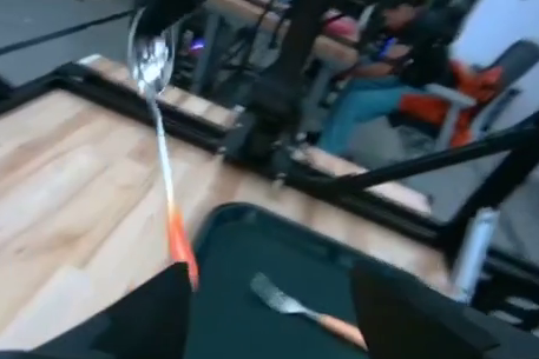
Question: distance from fingertips to the fork at pixel (274, 297)? In mm, please.
Answer: About 358 mm straight-line.

Question: To reach the orange handle at pixel (344, 330), how far do I go left or right, up or down, forward or back? In mm, please.
Answer: Travel 116 mm to the right, 225 mm down and 271 mm forward.

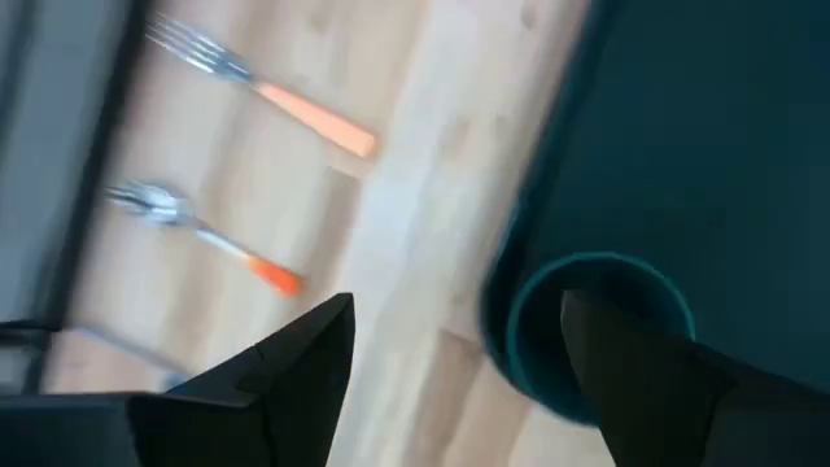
Question: distance from fingertips to the orange handle at pixel (339, 130)? In mm, please.
Answer: About 255 mm straight-line.

Question: To reach the fork at pixel (179, 38), how far do I go left or right, up or down, forward or back? In mm, please.
Answer: Travel 216 mm to the left, 94 mm up and 294 mm forward.

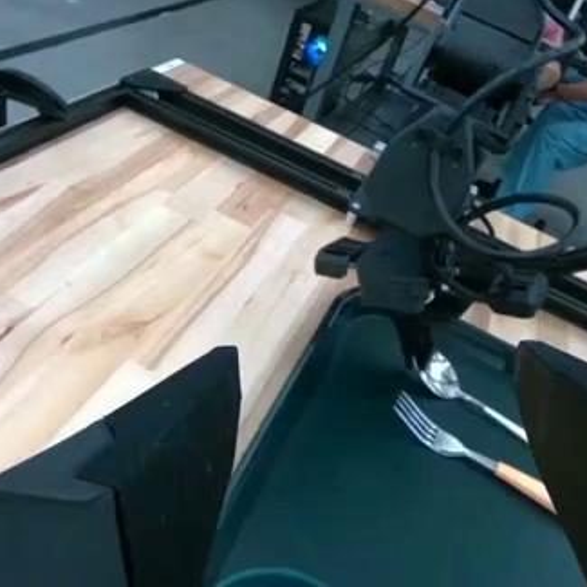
Question: distance from fingertips to the fork? In mm, please.
Answer: About 381 mm straight-line.

Question: To reach the orange handle, how far do I go left or right, up or down, forward or back? In mm, please.
Answer: Travel 140 mm to the right, 250 mm down and 270 mm forward.

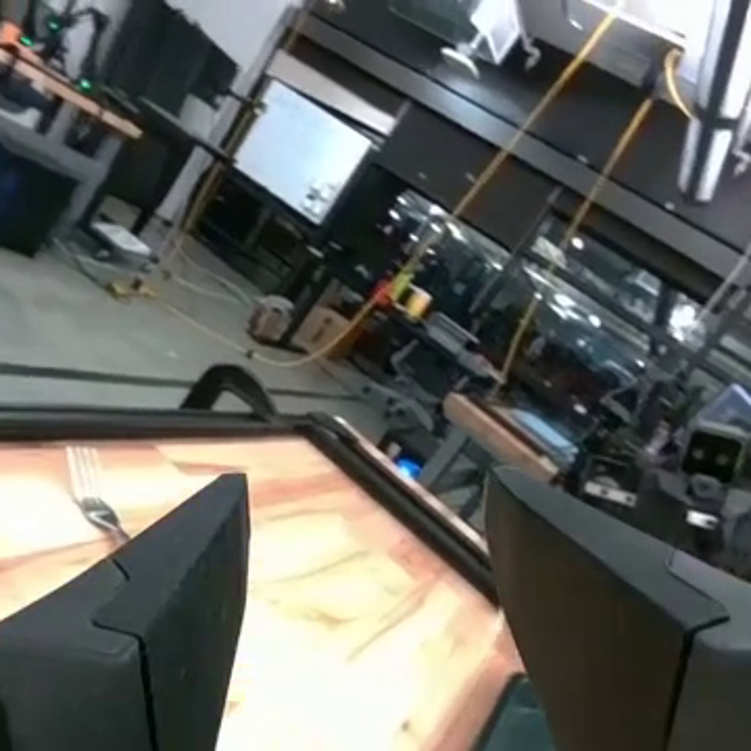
Question: distance from fingertips to the fork? In mm, please.
Answer: About 422 mm straight-line.

